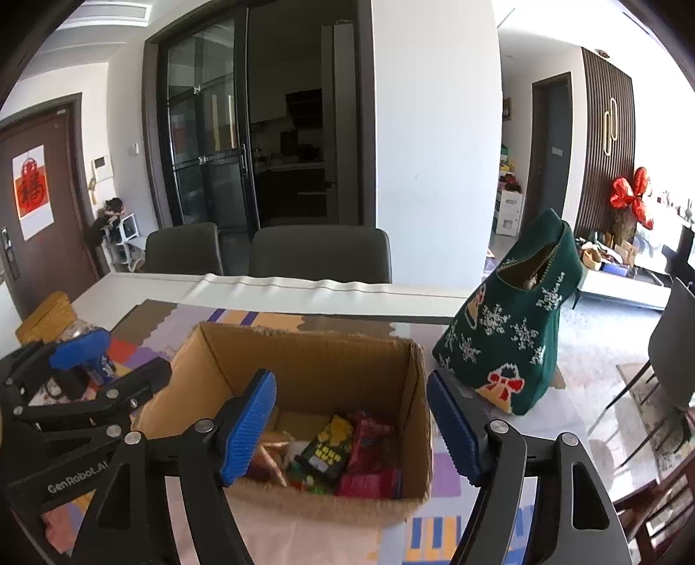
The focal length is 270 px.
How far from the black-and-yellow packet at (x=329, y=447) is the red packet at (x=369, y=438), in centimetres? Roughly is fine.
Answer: 5 centimetres.
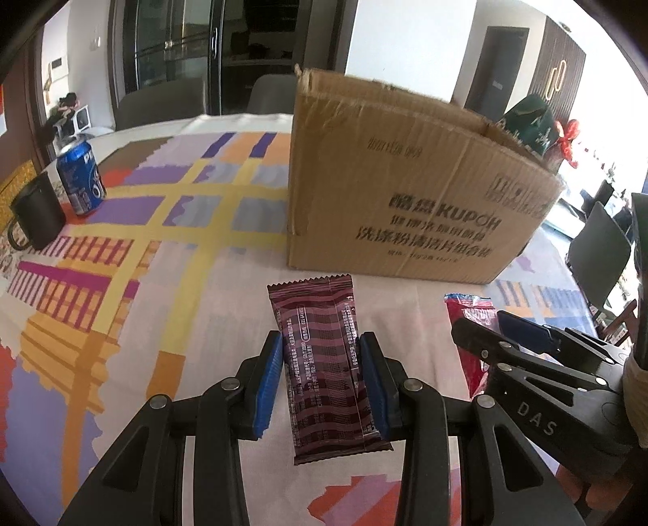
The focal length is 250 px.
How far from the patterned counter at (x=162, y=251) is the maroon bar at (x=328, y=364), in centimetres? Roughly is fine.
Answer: 20 centimetres.
